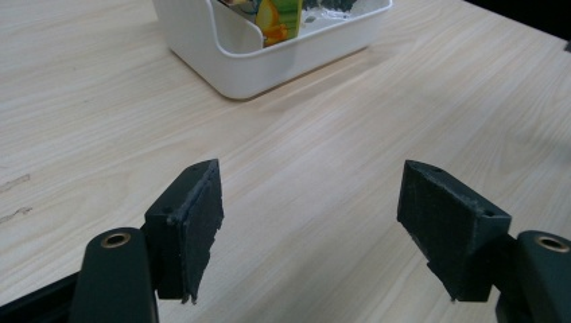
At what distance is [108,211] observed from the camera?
182 millimetres

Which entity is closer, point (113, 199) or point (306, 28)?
point (113, 199)

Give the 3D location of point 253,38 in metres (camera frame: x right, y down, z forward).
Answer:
(-0.025, -0.097, 0.229)

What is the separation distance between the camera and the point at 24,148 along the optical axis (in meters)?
0.205

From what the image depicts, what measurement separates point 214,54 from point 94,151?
11.3cm

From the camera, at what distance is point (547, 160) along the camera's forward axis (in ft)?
0.845

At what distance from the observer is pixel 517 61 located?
0.372 m

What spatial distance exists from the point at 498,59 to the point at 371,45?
168mm

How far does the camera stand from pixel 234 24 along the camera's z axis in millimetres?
235

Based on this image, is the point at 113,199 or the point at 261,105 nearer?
the point at 113,199

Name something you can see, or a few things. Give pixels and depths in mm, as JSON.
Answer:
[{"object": "white bin", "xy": [249, 63], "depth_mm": 227}, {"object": "yellow-green packet", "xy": [280, 16], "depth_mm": 226}]

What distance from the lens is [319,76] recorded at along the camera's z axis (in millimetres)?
302

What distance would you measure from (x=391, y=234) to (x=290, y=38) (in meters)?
0.171

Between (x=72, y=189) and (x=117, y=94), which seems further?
(x=117, y=94)

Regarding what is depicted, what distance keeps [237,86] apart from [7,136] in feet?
0.560

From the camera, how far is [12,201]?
18.0cm

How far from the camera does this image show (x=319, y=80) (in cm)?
29.7

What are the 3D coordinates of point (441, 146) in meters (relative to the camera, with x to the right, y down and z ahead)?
(0.136, -0.014, 0.255)
